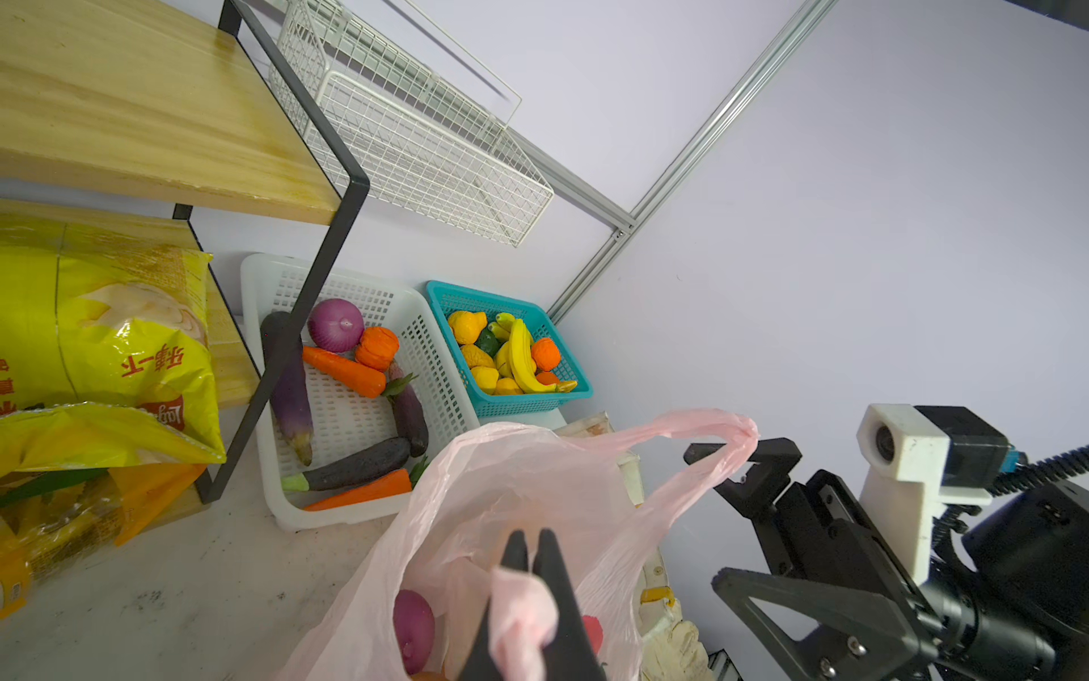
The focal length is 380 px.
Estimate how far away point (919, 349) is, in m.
0.578
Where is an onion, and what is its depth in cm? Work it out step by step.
Pixel: (334, 324)
Edge pixels: (326, 349), (345, 300)
Span in pixels = sqrt((345 - 326)^2 + (349 - 300)^2) = 53 px
Physical span: about 7.2 cm
Distance = focal length * physical span / span in pixels = 380 * 7.2 / 53 = 51.6 cm
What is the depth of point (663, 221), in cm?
84.5
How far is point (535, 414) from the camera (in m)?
0.835
